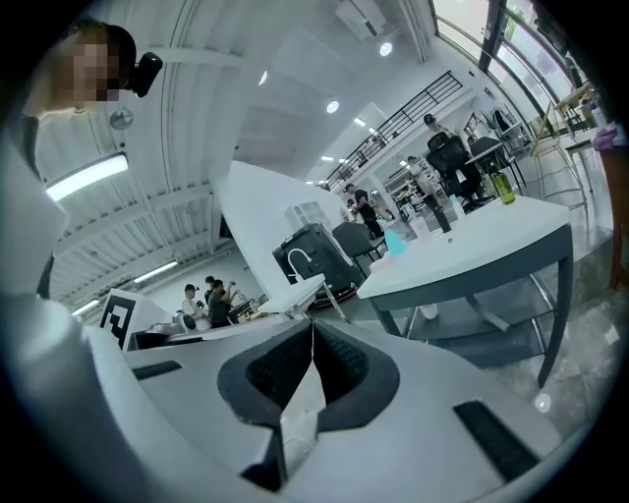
(1) Work out how far pixel [232, 314] is from the camera's viewpoint. I need it in m. Round it.
Solution: Roughly 2.2m.
(2) Is pixel [322, 236] out past 5m from the camera? Reply YES or NO.
Solution: NO
(3) distance camera pixel [202, 233]
I need it in m. Round it.
Solution: Its depth is about 3.2m.
(4) nearer the camera? pixel [190, 259] or pixel [394, 149]
Solution: Pixel [190, 259] is closest.
(5) Pixel [398, 319] is how far from the camera in m? Round it.
Solution: It's roughly 0.9m from the lens.
(6) How far into the scene is pixel [216, 148], counting from the camera in m? Round it.
Solution: The depth is 1.4m.
(7) Checking: how far is pixel [394, 149] from pixel [216, 148] in m? Round it.
Solution: About 5.7m.
